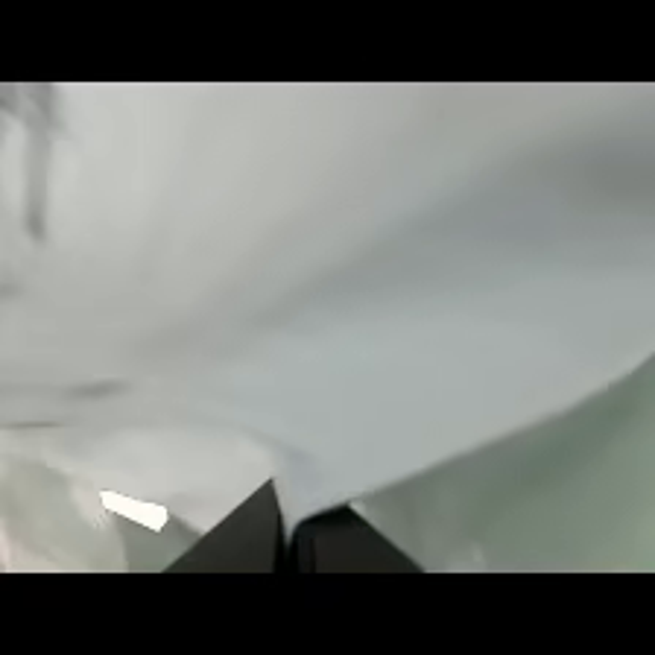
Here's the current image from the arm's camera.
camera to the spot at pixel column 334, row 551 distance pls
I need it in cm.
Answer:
14
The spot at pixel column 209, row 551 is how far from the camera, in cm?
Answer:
14
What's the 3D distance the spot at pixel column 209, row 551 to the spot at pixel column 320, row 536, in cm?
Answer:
3
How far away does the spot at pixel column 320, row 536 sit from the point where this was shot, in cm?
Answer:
15
